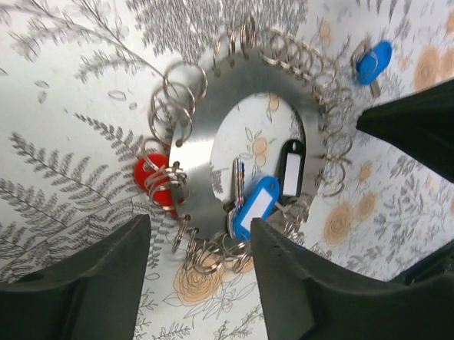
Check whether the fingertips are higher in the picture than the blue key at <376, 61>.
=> no
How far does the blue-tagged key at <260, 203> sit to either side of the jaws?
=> right: 4.0 cm
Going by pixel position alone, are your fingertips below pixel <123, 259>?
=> no
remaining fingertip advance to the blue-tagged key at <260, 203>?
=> roughly 4.0 cm
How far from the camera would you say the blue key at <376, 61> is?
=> roughly 23.0 cm
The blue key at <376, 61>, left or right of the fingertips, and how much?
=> right: 13.5 cm
